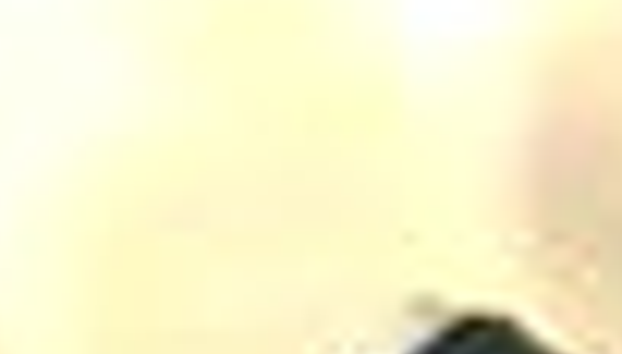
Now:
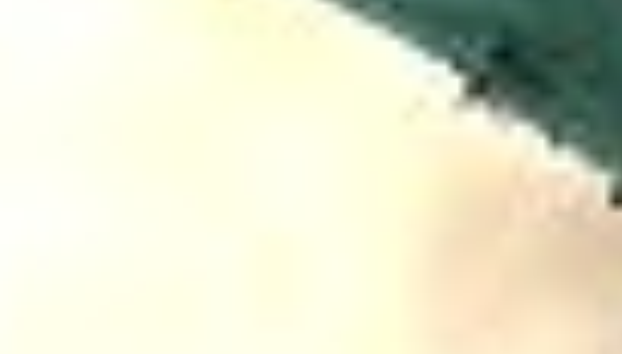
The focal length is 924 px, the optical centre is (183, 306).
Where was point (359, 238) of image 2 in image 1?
out of view
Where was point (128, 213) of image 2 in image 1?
out of view
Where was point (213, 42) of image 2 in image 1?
out of view
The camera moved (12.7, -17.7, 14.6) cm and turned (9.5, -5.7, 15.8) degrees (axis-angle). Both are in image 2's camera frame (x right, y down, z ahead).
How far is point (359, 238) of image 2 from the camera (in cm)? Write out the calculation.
In image 1: out of view, so can't triangulate
Depth ≈ 12.7 cm
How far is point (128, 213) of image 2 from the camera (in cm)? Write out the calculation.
In image 1: out of view, so can't triangulate
Depth ≈ 15.0 cm
